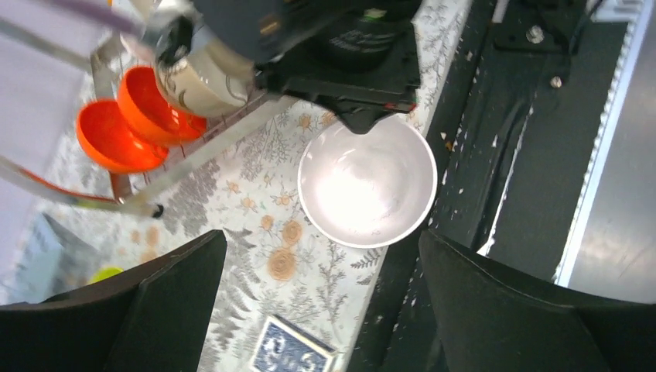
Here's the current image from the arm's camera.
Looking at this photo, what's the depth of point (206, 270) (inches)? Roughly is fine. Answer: About 5 in.
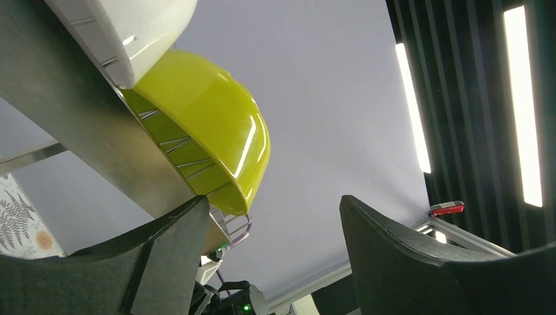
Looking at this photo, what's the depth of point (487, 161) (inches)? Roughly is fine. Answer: About 79 in.
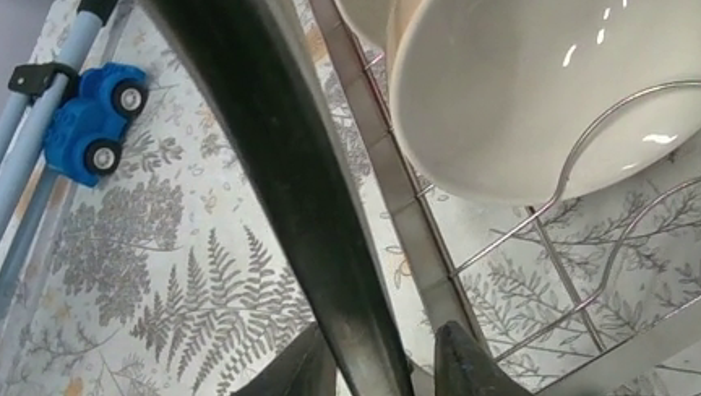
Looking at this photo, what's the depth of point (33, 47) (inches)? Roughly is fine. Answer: About 30 in.
